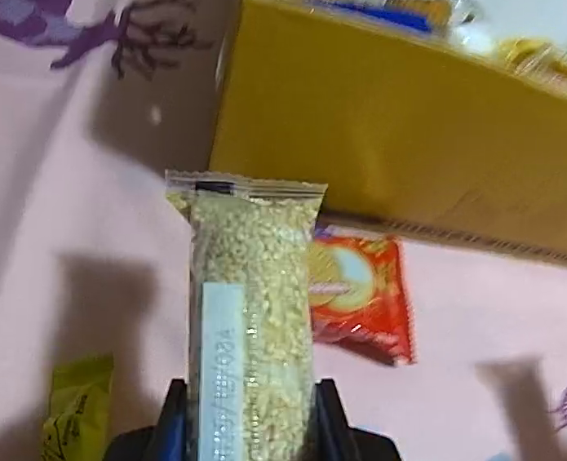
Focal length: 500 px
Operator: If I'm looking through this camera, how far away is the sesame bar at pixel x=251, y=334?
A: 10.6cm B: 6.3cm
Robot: A
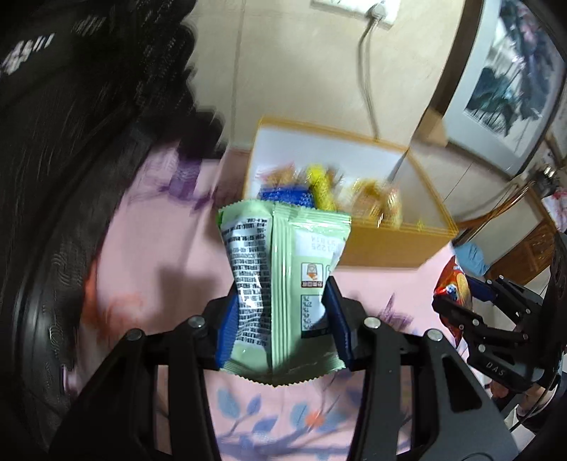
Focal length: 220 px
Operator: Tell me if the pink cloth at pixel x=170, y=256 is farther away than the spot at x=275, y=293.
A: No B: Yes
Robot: B
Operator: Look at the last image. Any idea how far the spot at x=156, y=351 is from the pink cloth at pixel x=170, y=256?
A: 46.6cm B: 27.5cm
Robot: B
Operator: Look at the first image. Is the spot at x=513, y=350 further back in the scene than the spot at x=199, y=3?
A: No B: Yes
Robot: A
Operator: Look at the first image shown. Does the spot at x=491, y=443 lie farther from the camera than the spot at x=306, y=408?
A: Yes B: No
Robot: A
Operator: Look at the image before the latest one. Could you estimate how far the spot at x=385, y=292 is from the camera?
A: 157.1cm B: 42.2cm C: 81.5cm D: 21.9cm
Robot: D
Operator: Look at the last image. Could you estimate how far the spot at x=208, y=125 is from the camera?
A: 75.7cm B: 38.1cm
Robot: B
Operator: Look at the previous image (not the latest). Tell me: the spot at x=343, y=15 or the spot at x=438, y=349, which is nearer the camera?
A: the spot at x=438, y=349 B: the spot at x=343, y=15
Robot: B
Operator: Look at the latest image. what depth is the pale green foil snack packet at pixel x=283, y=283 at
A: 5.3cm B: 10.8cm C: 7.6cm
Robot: B
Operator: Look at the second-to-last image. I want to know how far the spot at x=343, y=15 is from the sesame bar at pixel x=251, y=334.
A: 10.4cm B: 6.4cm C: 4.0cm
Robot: A
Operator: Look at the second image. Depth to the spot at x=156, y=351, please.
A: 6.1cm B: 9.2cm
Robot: A
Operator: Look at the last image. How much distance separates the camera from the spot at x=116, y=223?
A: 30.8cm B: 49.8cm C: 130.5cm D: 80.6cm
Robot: A
